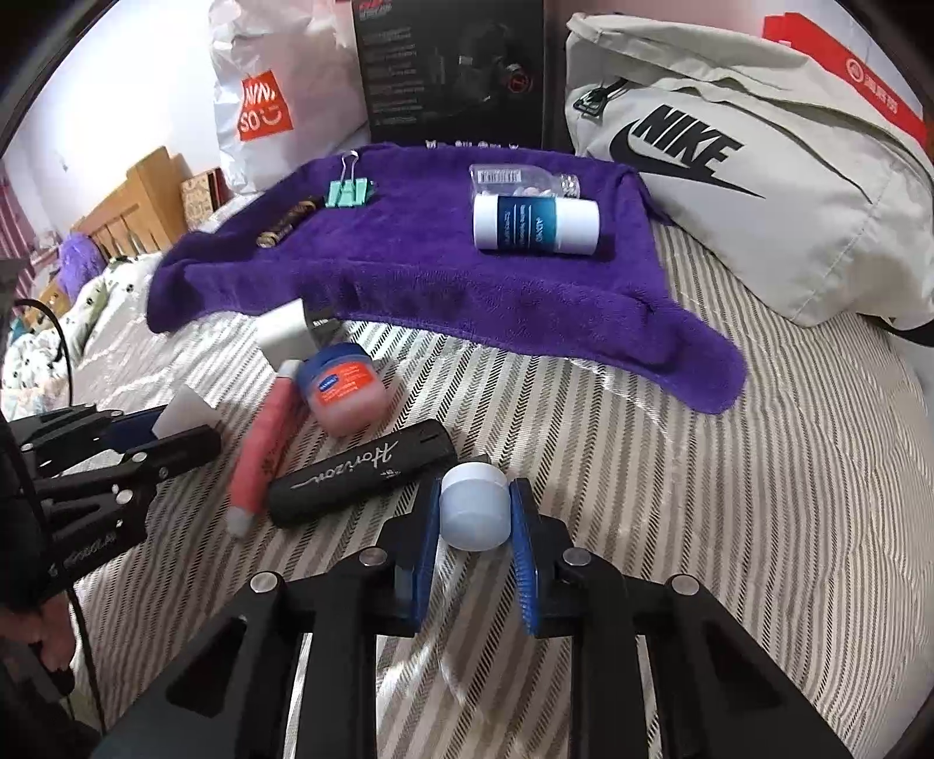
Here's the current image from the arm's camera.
The depth of the striped bedspread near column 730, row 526 is 11 centimetres.
When the small translucent white jar and the blue-lidded Vaseline tub are compared by distance to the camera, the closer is the small translucent white jar.
Depth-wise, of the blue-and-white bottle and the black Horizon case, the nearer is the black Horizon case.
A string stretched from the small translucent white jar near column 474, row 507 to the black Horizon case near column 362, row 473 would measure 5 centimetres.
